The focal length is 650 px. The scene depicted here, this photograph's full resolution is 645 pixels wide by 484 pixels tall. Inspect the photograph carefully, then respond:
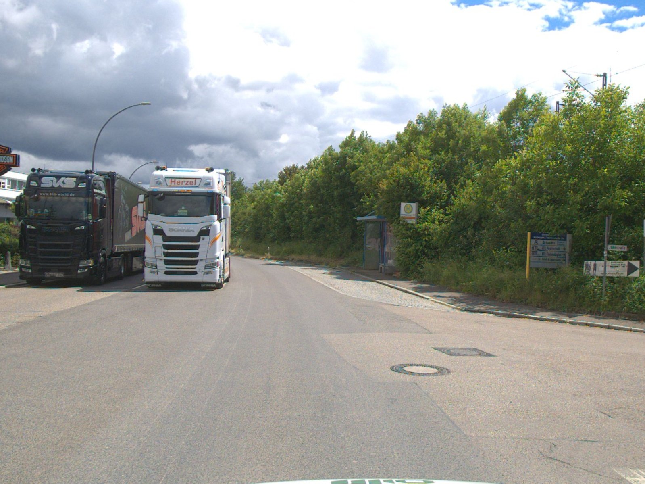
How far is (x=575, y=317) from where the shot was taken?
54.9ft

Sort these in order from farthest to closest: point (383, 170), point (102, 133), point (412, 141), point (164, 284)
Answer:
point (102, 133), point (383, 170), point (412, 141), point (164, 284)

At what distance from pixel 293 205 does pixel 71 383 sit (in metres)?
57.5

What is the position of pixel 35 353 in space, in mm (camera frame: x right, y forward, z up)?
(-3889, 9009, -1442)

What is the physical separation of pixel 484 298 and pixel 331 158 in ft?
93.1

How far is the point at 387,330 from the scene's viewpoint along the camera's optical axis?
12210mm

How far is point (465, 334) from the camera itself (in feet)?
40.1

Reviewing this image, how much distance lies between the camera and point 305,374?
7.84 metres

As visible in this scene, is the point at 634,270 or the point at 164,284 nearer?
the point at 634,270

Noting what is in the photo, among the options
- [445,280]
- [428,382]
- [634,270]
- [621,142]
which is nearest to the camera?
[428,382]

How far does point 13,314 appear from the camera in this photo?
546 inches

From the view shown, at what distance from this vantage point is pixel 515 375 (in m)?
8.09

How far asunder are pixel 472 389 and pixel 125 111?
4059 cm

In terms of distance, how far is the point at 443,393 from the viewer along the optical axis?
685 cm

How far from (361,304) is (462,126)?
1878cm

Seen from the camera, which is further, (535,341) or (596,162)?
(596,162)

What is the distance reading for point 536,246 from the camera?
2035cm

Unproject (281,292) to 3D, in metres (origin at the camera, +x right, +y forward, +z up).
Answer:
(-1.34, 21.29, -1.56)

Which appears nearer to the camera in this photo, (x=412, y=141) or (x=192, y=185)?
(x=192, y=185)

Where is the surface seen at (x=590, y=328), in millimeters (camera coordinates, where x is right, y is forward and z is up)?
(6393, 15279, -1974)

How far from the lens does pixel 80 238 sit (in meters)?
22.3

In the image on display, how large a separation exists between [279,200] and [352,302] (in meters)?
47.3

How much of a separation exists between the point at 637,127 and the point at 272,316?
12.6 metres
